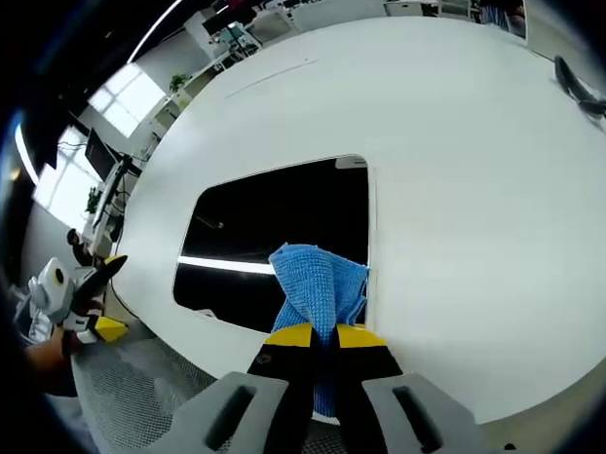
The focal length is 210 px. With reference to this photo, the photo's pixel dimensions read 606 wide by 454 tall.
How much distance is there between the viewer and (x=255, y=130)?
293 mm

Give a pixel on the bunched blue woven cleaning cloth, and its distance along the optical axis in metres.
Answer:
(320, 283), 0.101 metres

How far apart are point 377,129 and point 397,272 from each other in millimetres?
151

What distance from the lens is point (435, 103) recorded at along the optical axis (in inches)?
6.94

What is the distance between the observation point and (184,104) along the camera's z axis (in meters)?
2.83

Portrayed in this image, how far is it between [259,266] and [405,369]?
14.2 cm

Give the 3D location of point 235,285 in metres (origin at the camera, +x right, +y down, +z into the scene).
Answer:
(-0.063, 0.054, 0.176)

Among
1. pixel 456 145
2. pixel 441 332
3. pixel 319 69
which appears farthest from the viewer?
pixel 319 69

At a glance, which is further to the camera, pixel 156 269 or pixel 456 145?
pixel 156 269

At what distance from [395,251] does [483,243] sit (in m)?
0.07

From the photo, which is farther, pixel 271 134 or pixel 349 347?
pixel 271 134

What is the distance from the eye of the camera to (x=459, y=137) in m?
0.15

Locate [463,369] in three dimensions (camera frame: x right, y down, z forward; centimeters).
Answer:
(10.6, 9.6, 7.9)

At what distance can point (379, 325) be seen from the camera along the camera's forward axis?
0.381 feet

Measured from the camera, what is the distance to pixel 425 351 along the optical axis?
0.10m

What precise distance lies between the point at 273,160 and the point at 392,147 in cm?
13.5

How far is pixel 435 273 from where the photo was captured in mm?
117

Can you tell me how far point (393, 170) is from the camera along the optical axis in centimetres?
16.2
